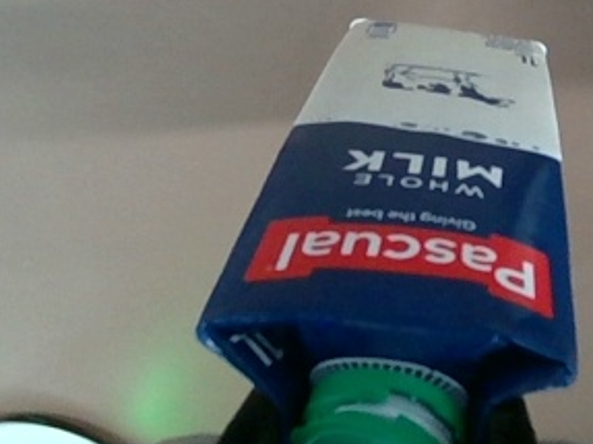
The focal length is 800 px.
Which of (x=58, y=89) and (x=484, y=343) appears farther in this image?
(x=58, y=89)

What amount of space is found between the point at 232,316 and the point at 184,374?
0.504 metres

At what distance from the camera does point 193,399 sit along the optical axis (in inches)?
25.33

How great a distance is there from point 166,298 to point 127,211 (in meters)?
0.076

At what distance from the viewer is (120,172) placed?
1.700 feet

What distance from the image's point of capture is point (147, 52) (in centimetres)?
46.2

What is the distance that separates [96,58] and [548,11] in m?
0.254

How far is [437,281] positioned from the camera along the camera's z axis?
0.138 metres

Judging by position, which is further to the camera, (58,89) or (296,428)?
(58,89)

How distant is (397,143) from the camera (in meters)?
0.172

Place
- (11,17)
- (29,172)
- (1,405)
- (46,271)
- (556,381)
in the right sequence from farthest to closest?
(1,405) > (46,271) > (29,172) > (11,17) > (556,381)

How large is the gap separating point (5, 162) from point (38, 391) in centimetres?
21.1

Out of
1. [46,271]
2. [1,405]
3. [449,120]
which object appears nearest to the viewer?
[449,120]

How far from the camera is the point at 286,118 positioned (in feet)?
1.559

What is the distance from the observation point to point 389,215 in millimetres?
153

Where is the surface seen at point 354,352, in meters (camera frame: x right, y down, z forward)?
(0.010, 0.021, 0.137)

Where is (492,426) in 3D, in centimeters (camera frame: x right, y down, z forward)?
(3.3, 3.4, 13.4)

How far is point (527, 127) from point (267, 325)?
0.079 meters

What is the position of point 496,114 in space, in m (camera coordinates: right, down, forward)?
(0.046, -0.025, 0.180)

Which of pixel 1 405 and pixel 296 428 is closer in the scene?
pixel 296 428

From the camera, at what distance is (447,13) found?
0.418 meters

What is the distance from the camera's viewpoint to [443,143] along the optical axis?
0.562ft

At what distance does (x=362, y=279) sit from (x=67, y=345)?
0.520 metres
